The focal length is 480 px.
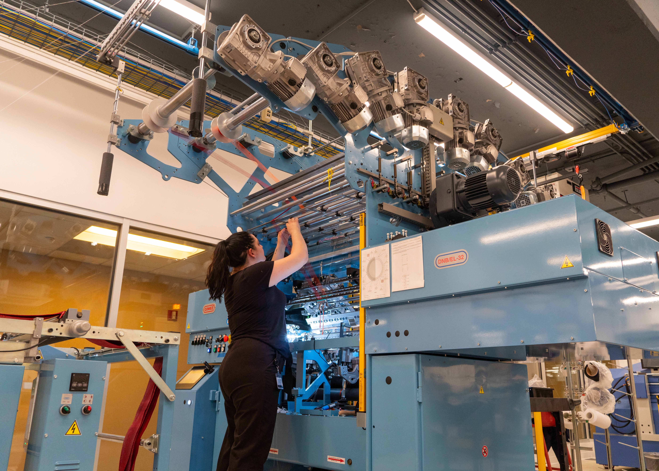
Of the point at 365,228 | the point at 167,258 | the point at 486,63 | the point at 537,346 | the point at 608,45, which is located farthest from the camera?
the point at 167,258

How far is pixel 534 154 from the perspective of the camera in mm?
3717

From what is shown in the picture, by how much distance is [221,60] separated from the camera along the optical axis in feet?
8.04

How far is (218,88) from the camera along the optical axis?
574 centimetres

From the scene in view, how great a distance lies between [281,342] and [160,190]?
3.39 m

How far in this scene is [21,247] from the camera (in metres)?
4.46

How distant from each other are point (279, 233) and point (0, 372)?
1744 mm

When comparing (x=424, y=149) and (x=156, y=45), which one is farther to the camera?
(x=156, y=45)

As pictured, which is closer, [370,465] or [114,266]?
[370,465]

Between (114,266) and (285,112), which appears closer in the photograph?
(114,266)

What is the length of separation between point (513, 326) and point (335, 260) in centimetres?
178

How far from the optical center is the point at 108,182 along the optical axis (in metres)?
2.97

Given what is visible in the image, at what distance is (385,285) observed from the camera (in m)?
2.51

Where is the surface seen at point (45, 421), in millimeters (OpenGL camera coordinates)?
(-1581, -1035, -2656)

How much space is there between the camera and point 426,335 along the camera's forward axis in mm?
2293

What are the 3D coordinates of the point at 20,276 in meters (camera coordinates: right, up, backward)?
(-2.86, -0.38, -4.43)

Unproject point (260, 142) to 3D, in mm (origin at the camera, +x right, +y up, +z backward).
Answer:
(-542, 735, -3764)

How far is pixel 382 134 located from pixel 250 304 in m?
1.30

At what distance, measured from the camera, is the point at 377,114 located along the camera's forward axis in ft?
9.52

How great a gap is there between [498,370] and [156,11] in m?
4.53

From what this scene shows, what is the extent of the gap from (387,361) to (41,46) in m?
4.48

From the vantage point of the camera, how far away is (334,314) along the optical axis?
367 cm

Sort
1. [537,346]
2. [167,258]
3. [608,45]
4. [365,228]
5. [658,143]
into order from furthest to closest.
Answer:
[658,143]
[167,258]
[608,45]
[365,228]
[537,346]
